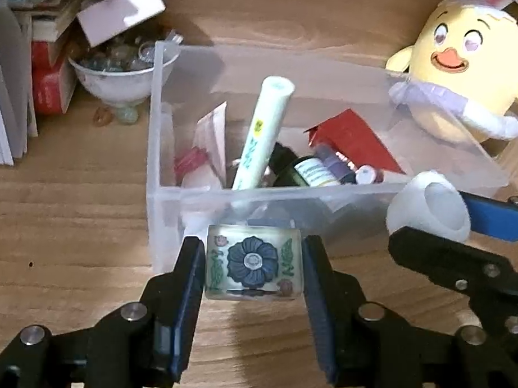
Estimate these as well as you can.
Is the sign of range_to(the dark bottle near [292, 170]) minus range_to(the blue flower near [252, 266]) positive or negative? Positive
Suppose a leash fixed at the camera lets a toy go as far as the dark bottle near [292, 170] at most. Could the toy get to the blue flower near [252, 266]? Yes
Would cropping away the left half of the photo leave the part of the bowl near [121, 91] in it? No
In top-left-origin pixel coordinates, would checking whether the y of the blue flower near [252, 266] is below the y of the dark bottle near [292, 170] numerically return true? No
